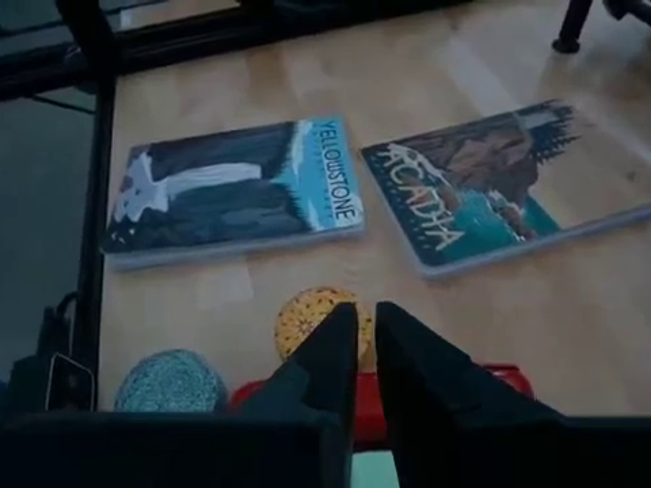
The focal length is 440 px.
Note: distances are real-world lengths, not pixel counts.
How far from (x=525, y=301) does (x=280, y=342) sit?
0.184 meters

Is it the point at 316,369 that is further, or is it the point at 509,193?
the point at 509,193

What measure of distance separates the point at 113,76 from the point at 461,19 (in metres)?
0.452

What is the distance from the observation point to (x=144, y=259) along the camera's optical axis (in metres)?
0.359

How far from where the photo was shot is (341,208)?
0.377m

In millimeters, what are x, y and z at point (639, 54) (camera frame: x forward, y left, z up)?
(499, -358, 216)

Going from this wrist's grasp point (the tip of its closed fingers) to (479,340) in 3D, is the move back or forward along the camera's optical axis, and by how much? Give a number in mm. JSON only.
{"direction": "forward", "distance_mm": 197}

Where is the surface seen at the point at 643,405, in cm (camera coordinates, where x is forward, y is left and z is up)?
(27.4, -20.0, -10.2)

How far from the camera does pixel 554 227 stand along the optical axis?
14.03 inches

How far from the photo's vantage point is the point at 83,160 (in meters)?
0.466

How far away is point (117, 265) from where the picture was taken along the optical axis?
0.366 meters

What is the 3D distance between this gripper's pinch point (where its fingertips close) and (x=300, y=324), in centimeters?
17.4

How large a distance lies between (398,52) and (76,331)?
0.459 meters

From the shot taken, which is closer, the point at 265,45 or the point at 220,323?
the point at 220,323

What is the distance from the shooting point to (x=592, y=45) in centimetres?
51.7

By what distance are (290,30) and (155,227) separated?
0.343 meters

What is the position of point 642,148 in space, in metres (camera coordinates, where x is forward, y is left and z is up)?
(0.411, -0.298, 0.090)

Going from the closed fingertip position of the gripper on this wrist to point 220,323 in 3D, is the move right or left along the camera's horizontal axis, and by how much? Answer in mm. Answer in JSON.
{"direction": "left", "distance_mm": 89}

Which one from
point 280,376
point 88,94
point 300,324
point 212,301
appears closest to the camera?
point 280,376

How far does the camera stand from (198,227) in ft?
1.220

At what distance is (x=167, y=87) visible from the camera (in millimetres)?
526

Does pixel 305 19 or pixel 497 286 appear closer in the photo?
pixel 497 286

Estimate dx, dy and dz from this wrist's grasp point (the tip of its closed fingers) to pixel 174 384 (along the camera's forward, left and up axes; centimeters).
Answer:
(14.8, 9.9, -6.4)

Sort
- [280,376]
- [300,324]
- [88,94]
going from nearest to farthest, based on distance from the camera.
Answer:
[280,376] → [300,324] → [88,94]

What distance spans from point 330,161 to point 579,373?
0.263 meters

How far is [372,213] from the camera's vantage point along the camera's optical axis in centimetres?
38.4
